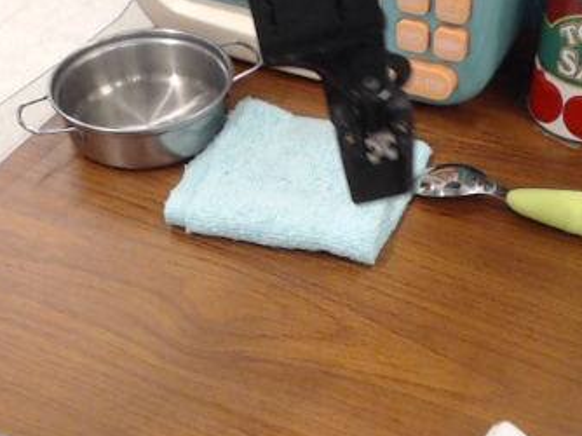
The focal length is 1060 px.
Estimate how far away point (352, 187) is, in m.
0.415
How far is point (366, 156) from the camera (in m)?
0.401
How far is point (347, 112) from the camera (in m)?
0.390
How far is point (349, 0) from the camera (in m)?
0.383
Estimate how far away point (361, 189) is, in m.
0.424
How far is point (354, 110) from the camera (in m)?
0.389
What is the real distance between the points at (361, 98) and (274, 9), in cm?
4.7
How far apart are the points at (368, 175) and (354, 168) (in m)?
0.015
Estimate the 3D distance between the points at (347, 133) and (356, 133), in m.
0.003
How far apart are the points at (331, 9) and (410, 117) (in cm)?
4.8
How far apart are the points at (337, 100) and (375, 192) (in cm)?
6.0
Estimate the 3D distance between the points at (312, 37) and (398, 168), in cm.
6.2
